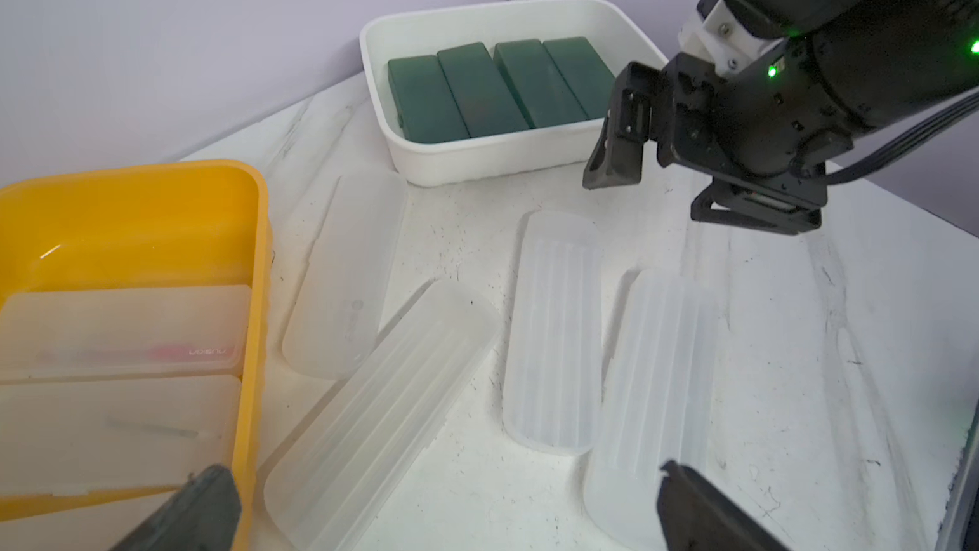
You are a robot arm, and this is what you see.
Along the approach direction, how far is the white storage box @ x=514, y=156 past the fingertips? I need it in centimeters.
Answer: Measured along the approach axis, the fingertips are short of the white storage box @ x=514, y=156 by 38.4 cm.
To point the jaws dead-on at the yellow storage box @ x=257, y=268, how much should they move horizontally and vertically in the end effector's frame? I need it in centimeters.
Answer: To center the yellow storage box @ x=257, y=268 on the tool axis, the gripper moves 15.4 cm to the left and 7.5 cm down.
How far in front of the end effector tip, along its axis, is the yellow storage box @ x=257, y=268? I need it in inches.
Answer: The yellow storage box @ x=257, y=268 lies ahead of the gripper tips, along the gripper axis, by 9.0 in.
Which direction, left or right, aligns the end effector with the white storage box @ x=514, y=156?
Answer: The side of the gripper that the white storage box @ x=514, y=156 is on is the right.
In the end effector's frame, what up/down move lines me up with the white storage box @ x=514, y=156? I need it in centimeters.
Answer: The up/down offset of the white storage box @ x=514, y=156 from the tool axis, in the gripper's own frame, is 3.6 cm down.
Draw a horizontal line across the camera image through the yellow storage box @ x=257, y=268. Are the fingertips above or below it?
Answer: The fingertips appear below the yellow storage box @ x=257, y=268 in the camera image.
